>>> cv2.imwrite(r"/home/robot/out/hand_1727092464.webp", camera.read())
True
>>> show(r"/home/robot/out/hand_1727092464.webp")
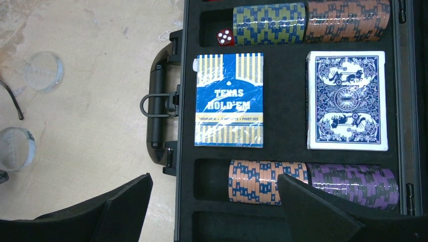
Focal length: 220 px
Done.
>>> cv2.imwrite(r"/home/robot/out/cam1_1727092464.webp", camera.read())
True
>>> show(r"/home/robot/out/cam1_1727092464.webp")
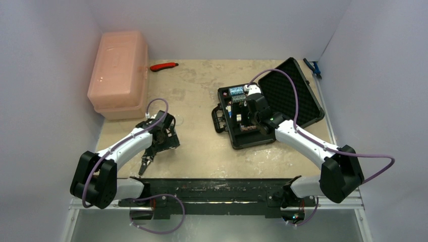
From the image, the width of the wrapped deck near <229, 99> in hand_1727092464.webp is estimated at 6.5 cm.
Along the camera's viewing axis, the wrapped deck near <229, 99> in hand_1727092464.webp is 21.1 cm out.
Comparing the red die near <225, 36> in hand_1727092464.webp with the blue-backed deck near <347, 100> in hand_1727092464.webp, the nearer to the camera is the blue-backed deck.
